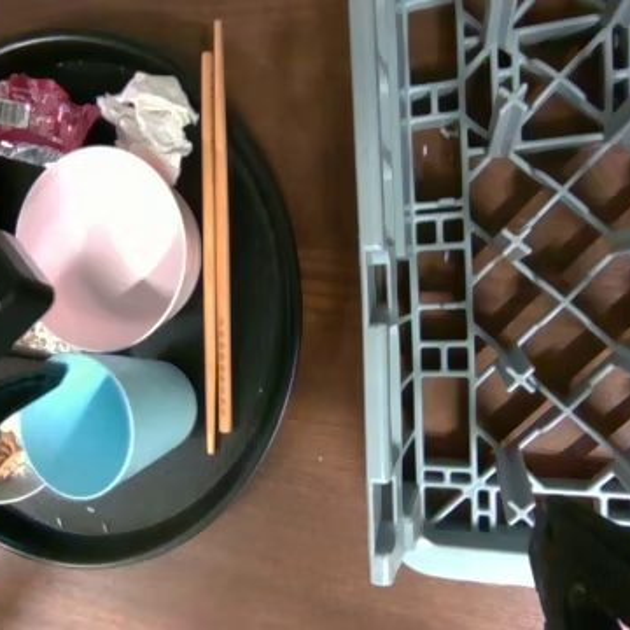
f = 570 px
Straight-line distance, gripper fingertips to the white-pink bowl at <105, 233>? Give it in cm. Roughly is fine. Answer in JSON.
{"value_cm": 31}
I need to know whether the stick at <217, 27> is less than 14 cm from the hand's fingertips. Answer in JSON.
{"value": false}
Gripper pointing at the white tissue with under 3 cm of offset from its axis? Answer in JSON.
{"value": false}
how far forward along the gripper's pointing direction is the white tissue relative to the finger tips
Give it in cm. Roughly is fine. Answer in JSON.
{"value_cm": 30}
